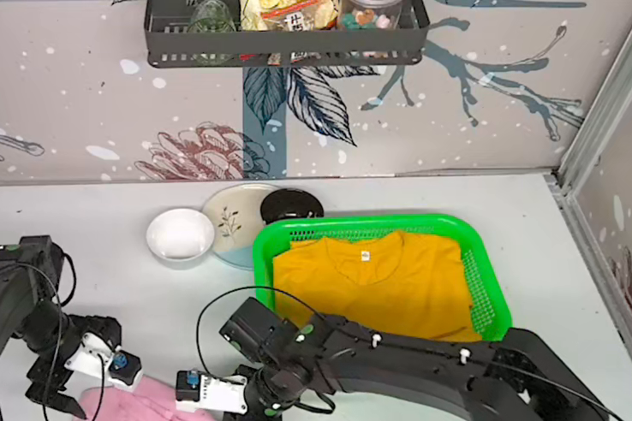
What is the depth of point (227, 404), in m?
0.783
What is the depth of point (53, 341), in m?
0.759
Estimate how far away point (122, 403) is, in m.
0.918
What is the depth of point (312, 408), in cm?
81.6
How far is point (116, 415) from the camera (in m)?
0.909
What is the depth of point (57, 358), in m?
0.777
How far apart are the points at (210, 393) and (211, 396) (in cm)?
0.5
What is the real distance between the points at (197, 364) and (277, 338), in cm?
12.1
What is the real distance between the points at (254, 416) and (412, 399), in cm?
25.2
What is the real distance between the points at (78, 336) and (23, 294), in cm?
16.3
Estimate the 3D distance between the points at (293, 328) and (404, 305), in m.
0.332
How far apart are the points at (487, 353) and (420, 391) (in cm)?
7.2
